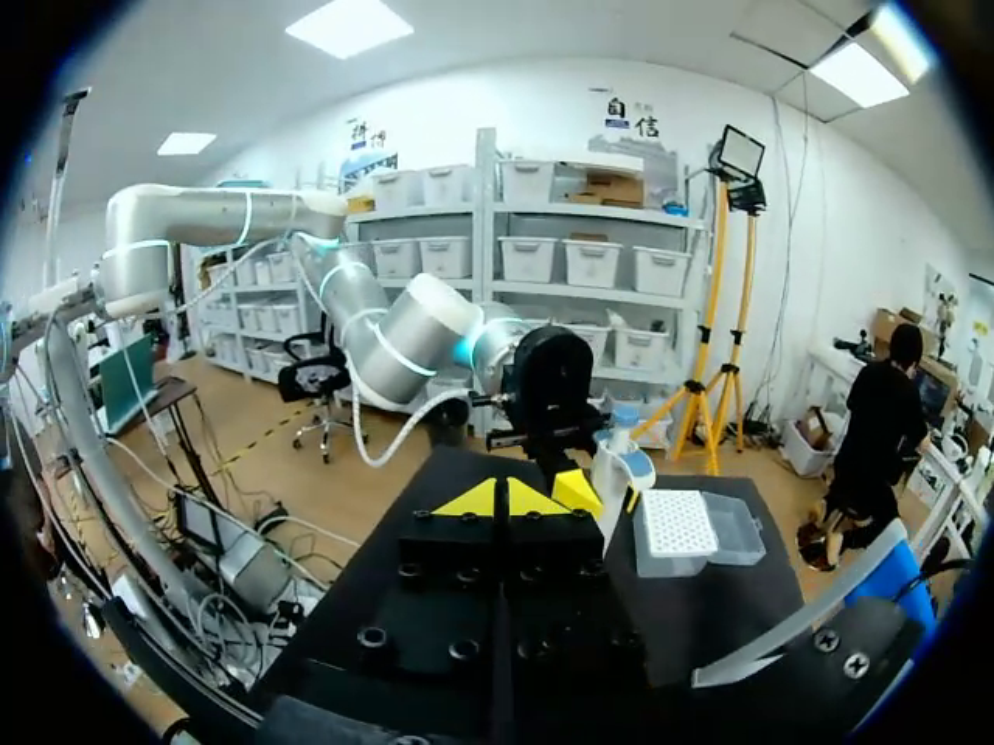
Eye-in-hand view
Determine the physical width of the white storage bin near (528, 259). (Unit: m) 0.243 metres.
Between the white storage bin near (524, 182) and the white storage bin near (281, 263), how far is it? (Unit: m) 1.866 metres.
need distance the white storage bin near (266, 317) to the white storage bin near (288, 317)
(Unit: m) 0.352 metres.
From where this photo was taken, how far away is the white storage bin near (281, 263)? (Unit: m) 1.994 metres.
